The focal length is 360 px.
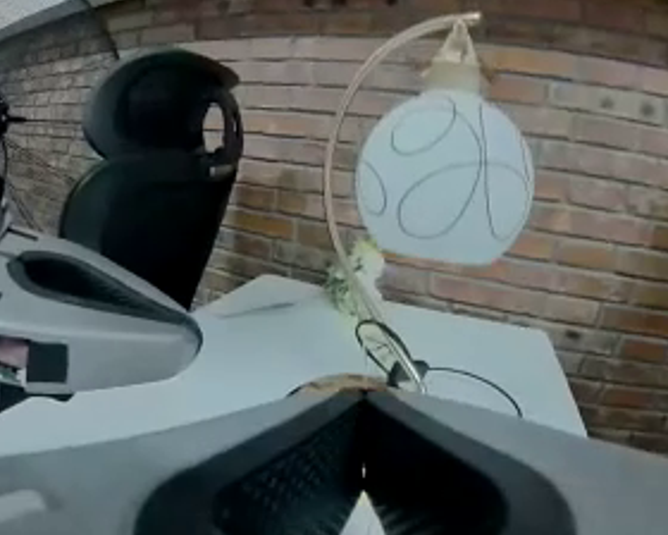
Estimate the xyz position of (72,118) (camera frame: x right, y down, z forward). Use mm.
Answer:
(-929, -486, 1075)

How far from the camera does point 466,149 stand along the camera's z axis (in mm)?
201

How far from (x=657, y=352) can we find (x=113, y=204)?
3.260 feet

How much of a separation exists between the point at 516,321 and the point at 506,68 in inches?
20.34

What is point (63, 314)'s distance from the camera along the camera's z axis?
12.9 cm

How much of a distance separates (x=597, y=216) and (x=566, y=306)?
0.195 metres

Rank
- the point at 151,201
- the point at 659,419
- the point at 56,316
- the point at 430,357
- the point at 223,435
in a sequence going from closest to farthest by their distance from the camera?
the point at 223,435 → the point at 56,316 → the point at 151,201 → the point at 430,357 → the point at 659,419

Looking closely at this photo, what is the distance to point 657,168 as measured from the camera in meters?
0.526

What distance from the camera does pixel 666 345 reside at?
0.596 meters

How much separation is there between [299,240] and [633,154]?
0.732m

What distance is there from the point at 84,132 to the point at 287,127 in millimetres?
467

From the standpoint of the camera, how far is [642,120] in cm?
51.3

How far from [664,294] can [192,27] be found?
1.296 m

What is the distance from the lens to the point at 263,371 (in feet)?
1.602

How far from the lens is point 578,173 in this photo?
58.9cm

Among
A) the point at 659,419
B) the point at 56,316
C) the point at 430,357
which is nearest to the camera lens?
the point at 56,316

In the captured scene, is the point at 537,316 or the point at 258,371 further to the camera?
the point at 537,316

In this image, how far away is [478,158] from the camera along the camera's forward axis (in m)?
0.201

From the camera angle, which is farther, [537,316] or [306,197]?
[306,197]

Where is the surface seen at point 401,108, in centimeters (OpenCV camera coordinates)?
(4.6, -10.9, 23.2)

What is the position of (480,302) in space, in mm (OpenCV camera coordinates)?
(302, 77, 721)

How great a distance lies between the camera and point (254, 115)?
0.808 m
